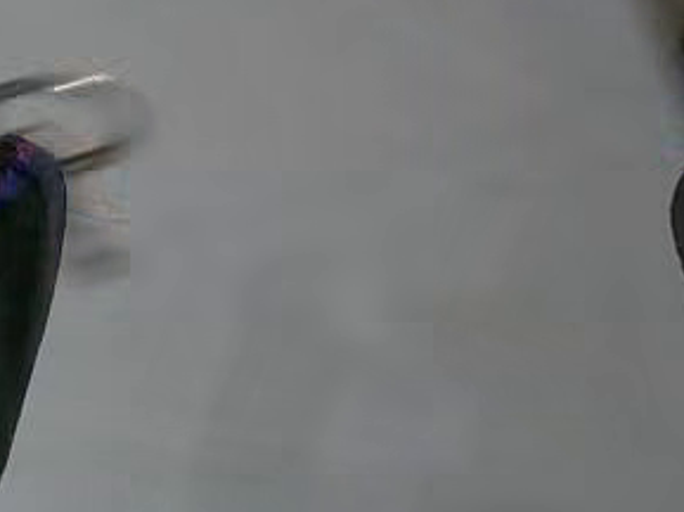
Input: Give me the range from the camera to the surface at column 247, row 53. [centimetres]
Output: about 29.3 centimetres
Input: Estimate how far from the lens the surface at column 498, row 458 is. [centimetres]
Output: about 18.9 centimetres
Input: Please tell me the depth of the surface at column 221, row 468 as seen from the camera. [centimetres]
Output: about 17.8 centimetres
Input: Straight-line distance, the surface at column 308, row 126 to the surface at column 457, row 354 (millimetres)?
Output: about 87 millimetres
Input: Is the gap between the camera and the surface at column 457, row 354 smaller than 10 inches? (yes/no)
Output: yes
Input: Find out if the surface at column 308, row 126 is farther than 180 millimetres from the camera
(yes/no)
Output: yes
